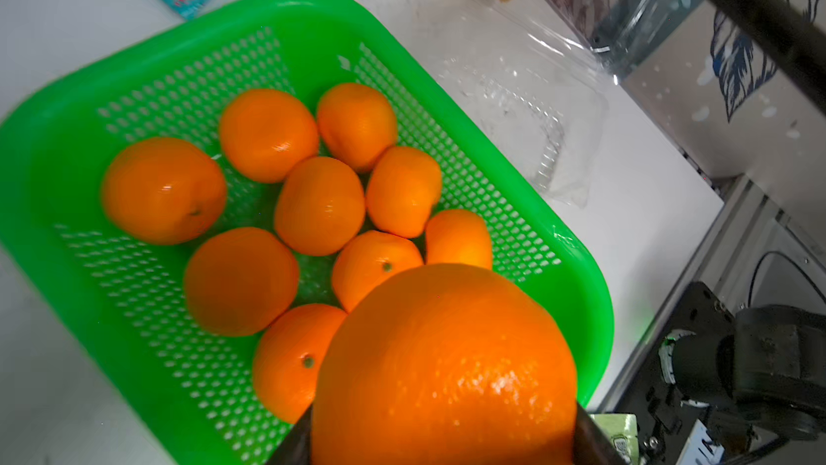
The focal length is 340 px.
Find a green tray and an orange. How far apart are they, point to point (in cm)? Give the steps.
Green tray: pixel (293, 39), depth ≈ 28.9 cm
Orange: pixel (445, 410), depth ≈ 6.4 cm
Offset in the image plane ≈ 22.0 cm
Depth offset = 28.9 - 6.4 = 22.5 cm
Total distance = √(offset in the image plane² + depth offset²) = √(22.0² + 22.5²) = 31.5 cm
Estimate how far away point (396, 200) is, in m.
0.267
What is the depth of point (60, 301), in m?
0.174
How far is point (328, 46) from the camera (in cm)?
30.2
